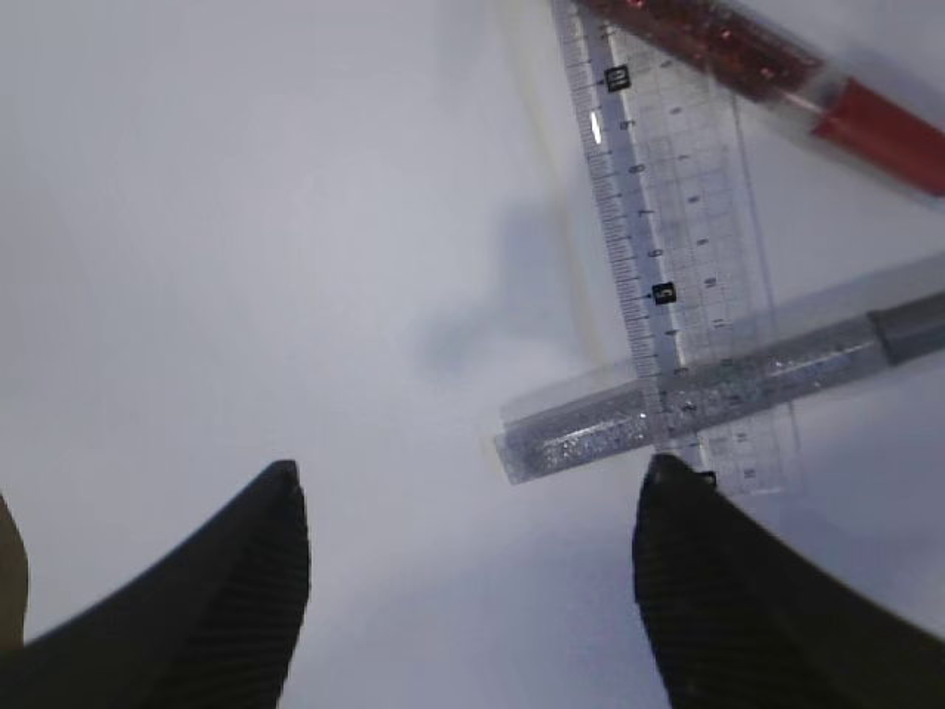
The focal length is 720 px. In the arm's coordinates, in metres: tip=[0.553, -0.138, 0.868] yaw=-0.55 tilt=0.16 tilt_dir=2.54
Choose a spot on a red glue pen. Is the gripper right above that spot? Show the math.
Red glue pen: at (753, 59)
Going straight down, the gripper lands at: (510, 303)
Offset right in the picture ≈ 0.051 m
Offset up in the picture ≈ 0.062 m
Picture right, in the arm's axes = (cos(yaw), sin(yaw)) = (cos(-0.55), sin(-0.55)) = (0.853, -0.523)
Picture up, in the arm's axes = (-sin(yaw), cos(yaw)) = (0.523, 0.853)
Move = offset right · picture right + offset up · picture up = 0.051 · (0.853, -0.523) + 0.062 · (0.523, 0.853) = (0.076, 0.026) m
New position = tip + move = (0.553, -0.138) + (0.076, 0.026) = (0.629, -0.112) m
Length of the move = √(0.076² + 0.026²) = 0.080 m
Lined up (within 0.02 m)? 0.080 ≥ 0.02, so no
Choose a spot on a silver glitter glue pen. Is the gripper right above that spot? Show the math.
Silver glitter glue pen: at (588, 429)
Going straight down, the gripper lands at: (510, 303)
Offset right in the picture ≈ 0.023 m
Offset up in the picture ≈ -0.027 m
Picture right, in the arm's axes = (cos(yaw), sin(yaw)) = (cos(-0.55), sin(-0.55)) = (0.853, -0.523)
Picture up, in the arm's axes = (-sin(yaw), cos(yaw)) = (0.523, 0.853)
Move = offset right · picture right + offset up · picture up = 0.023 · (0.853, -0.523) + (-0.027) · (0.523, 0.853) = (0.005, -0.035) m
New position = tip + move = (0.553, -0.138) + (0.005, -0.035) = (0.558, -0.173) m
Length of the move = √(0.005² + (-0.035)²) = 0.035 m
Lined up (within 0.02 m)? 0.035 ≥ 0.02, so no
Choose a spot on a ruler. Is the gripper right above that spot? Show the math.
Ruler: at (660, 129)
Going straight down, the gripper lands at: (510, 303)
Offset right in the picture ≈ 0.033 m
Offset up in the picture ≈ 0.047 m
Picture right, in the arm's axes = (cos(yaw), sin(yaw)) = (cos(-0.55), sin(-0.55)) = (0.853, -0.523)
Picture up, in the arm's axes = (-sin(yaw), cos(yaw)) = (0.523, 0.853)
Move = offset right · picture right + offset up · picture up = 0.033 · (0.853, -0.523) + 0.047 · (0.523, 0.853) = (0.053, 0.023) m
New position = tip + move = (0.553, -0.138) + (0.053, 0.023) = (0.606, -0.115) m
Length of the move = √(0.053² + 0.023²) = 0.058 m
Lined up (within 0.02 m)? 0.058 ≥ 0.02, so no
